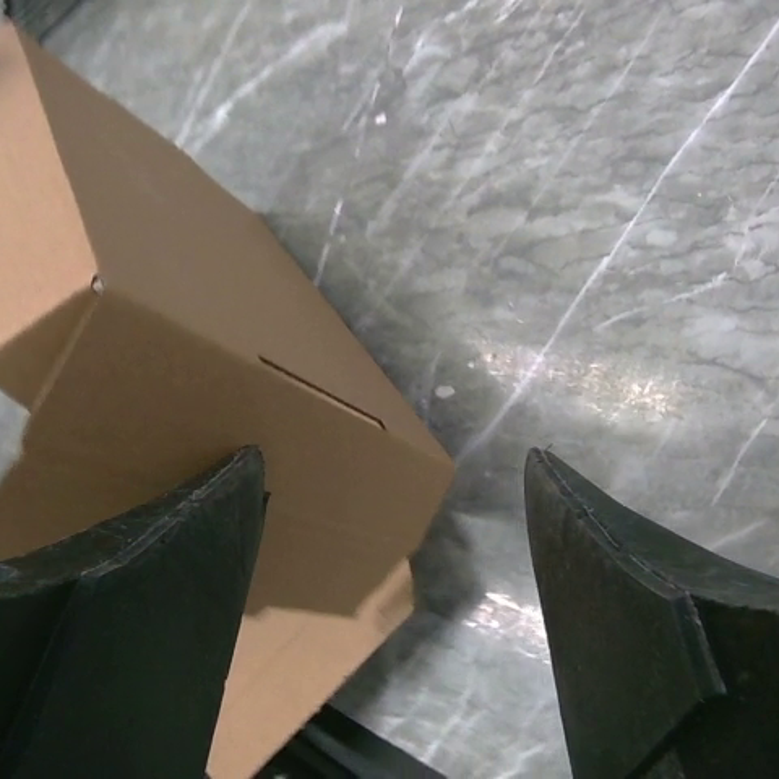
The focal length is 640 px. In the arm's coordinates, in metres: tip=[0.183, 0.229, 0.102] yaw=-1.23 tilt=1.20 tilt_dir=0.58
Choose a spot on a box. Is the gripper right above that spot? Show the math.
Box: pixel (140, 312)
Spot straight below the gripper: (540, 496)
Offset right in the picture ≈ -0.018 m
Offset up in the picture ≈ 0.022 m
Picture right, in the arm's axes = (cos(yaw), sin(yaw)) = (cos(-1.23), sin(-1.23)) = (0.334, -0.942)
Picture up, in the arm's axes = (-sin(yaw), cos(yaw)) = (0.942, 0.334)
Move = offset right × picture right + offset up × picture up = -0.018 × (0.334, -0.942) + 0.022 × (0.942, 0.334) = (0.015, 0.024) m
Goal = tip + move = (0.183, 0.229) + (0.015, 0.024) = (0.198, 0.253) m
Length of the move = √(0.015² + 0.024²) = 0.028 m
Lined up (within 0.02 m)? 0.028 ≥ 0.02, so no
